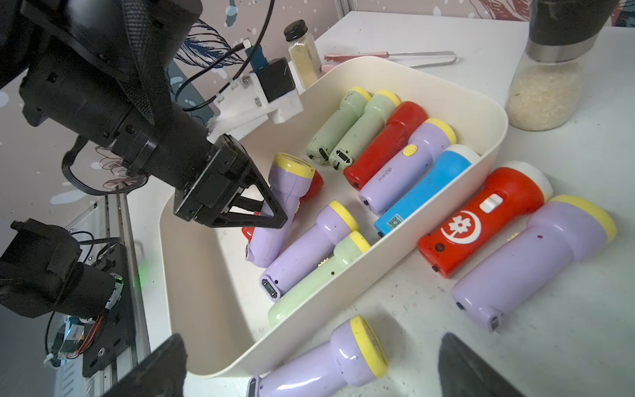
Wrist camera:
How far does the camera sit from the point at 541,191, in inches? 8.7 in
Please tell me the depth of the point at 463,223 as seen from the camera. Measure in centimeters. 23.1 cm
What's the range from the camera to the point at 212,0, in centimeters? 54.7 cm
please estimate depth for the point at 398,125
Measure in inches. 12.7 in
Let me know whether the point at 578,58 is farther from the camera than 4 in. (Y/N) Y
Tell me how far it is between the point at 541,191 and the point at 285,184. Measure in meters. 0.228 m
